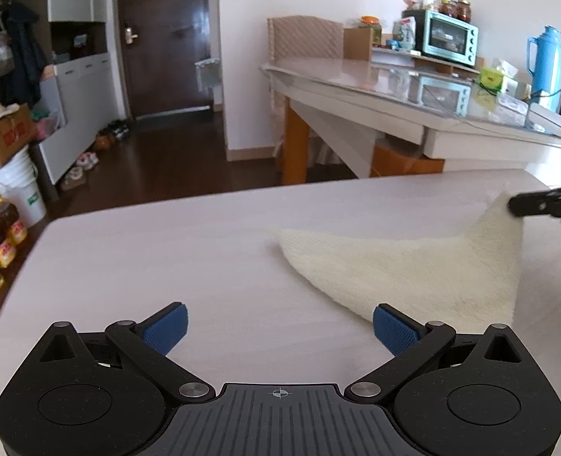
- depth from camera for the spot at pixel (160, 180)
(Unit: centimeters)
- 172.7 cm
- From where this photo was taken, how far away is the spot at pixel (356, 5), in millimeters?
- 1353 mm
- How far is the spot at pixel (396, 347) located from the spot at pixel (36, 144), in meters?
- 2.086 m
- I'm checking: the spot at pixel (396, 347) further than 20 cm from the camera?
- nope
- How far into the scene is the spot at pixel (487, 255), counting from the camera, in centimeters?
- 21.8 cm
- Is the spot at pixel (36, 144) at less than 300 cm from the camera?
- yep
